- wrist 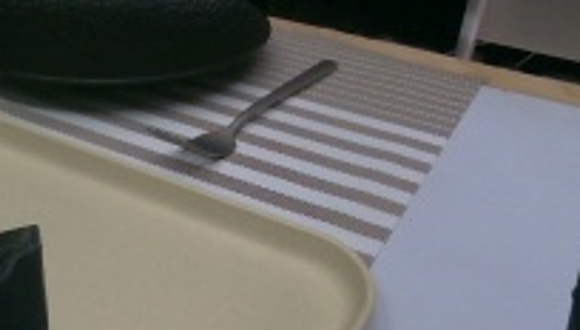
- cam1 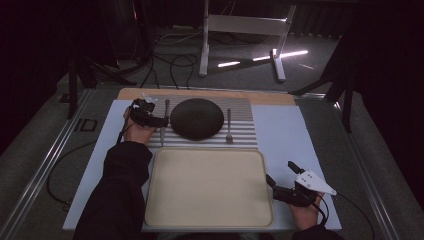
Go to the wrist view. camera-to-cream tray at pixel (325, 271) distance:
24 cm
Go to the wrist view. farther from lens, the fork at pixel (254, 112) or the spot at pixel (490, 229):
the fork at pixel (254, 112)
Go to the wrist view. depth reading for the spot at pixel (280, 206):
28 cm
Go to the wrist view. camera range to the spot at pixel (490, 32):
173 cm
